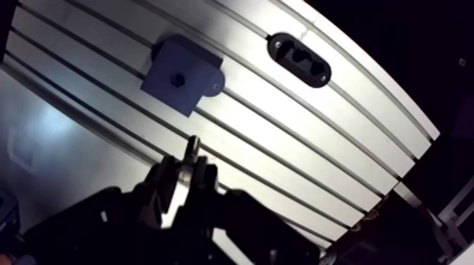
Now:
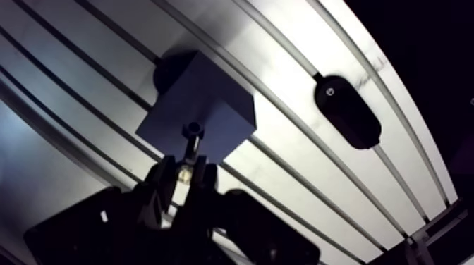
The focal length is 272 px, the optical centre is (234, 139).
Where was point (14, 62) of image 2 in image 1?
[49, 66]
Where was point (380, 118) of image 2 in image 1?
[326, 59]
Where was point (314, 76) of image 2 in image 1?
[266, 38]
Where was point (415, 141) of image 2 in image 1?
[372, 78]
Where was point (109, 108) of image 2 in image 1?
[123, 87]
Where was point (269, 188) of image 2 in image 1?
[252, 135]
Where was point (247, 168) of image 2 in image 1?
[231, 119]
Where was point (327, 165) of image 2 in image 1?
[295, 107]
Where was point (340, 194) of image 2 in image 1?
[316, 135]
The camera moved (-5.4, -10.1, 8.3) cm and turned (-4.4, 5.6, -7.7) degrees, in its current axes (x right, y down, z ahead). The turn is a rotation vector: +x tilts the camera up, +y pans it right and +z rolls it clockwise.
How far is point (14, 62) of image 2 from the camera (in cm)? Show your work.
Match in image 1: (49, 66)
Lens distortion: too large to triangulate
Depth ≈ 25.3 cm
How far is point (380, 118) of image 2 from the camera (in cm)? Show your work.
Match in image 1: (326, 59)
Lens distortion: too large to triangulate
Depth ≈ 28.6 cm
